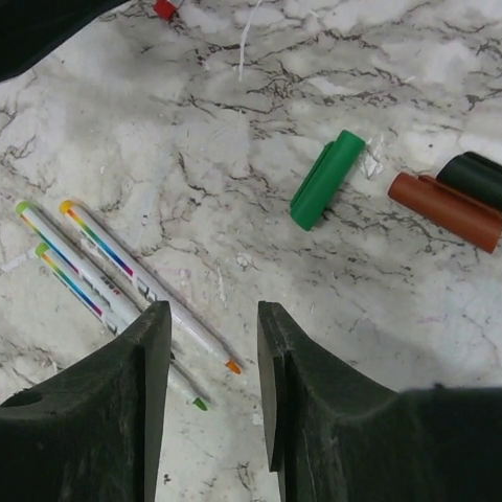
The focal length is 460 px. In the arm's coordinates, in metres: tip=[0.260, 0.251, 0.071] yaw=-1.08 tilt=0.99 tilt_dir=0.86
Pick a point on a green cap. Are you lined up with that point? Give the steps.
Green cap: pixel (333, 164)
Where the gripper would land if lowered straight down: (284, 296)
Gap right in the image ≈ 0.027 m
Gap up in the image ≈ 0.054 m
Image right, in the arm's axes = (cos(yaw), sin(yaw)) = (cos(-1.08), sin(-1.08)) = (0.471, -0.882)
Image up, in the arm's axes = (-sin(yaw), cos(yaw)) = (0.882, 0.471)
Move = gap right · image right + gap up · image up = 0.027 · (0.471, -0.882) + 0.054 · (0.882, 0.471) = (0.060, 0.002) m
New position = tip + move = (0.260, 0.251) + (0.060, 0.002) = (0.320, 0.253) m
Length of the move = √(0.060² + 0.002²) = 0.060 m
Lined up (within 0.02 m)? 0.060 ≥ 0.02, so no
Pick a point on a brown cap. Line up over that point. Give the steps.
Brown cap: pixel (459, 213)
Where the gripper would land if lowered straight down: (284, 296)
Gap right in the image ≈ 0.072 m
Gap up in the image ≈ 0.032 m
Image right, in the arm's axes = (cos(yaw), sin(yaw)) = (cos(-1.08), sin(-1.08)) = (0.471, -0.882)
Image up, in the arm's axes = (-sin(yaw), cos(yaw)) = (0.882, 0.471)
Move = gap right · image right + gap up · image up = 0.072 · (0.471, -0.882) + 0.032 · (0.882, 0.471) = (0.062, -0.048) m
New position = tip + move = (0.260, 0.251) + (0.062, -0.048) = (0.322, 0.203) m
Length of the move = √(0.062² + (-0.048)²) = 0.078 m
Lined up before the move (within 0.02 m)? 0.078 ≥ 0.02, so no
